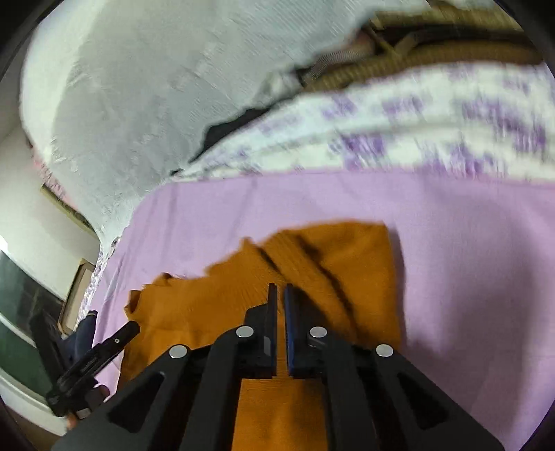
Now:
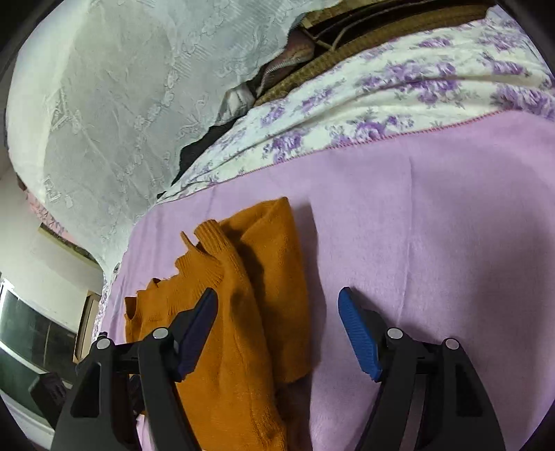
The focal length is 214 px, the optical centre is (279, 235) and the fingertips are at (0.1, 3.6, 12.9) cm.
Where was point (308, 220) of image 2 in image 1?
[397, 252]
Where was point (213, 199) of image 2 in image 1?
[252, 192]
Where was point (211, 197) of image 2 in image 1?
[250, 189]
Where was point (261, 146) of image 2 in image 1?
[324, 143]
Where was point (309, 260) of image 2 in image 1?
[400, 300]
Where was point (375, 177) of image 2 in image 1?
[474, 222]
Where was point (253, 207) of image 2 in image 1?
[338, 226]
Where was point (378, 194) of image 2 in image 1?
[478, 241]
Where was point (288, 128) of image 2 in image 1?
[365, 131]
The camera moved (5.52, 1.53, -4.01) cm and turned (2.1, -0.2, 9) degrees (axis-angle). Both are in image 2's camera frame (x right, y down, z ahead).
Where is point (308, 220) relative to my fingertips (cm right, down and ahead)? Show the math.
Same point in image 1: (397, 252)
Lens distortion: too large to triangulate
Depth ~ 15.6 cm
Right of the camera = (x - centre x) * depth / focal length = (308 - 279) * 15.6 / 214 = 2.1 cm
Down from the camera = (y - centre y) * depth / focal length = (220 - 235) * 15.6 / 214 = -1.1 cm
Offset = (right, down, depth) - fingertips = (2.1, -1.1, 15.6) - (0.1, 3.6, 12.9) = (2.0, -4.7, 2.7) cm
Would the fingertips close on that exact spot? no
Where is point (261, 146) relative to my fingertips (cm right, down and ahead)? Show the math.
Same point in image 1: (324, 143)
Lens distortion: too large to triangulate
Depth ~ 24.1 cm
Right of the camera ~ -2.2 cm
Down from the camera ~ -10.8 cm
Offset = (right, down, depth) - fingertips = (-2.2, -10.8, 24.1) - (0.1, 3.6, 12.9) = (-2.3, -14.4, 11.2) cm
Would the fingertips close on that exact spot? no
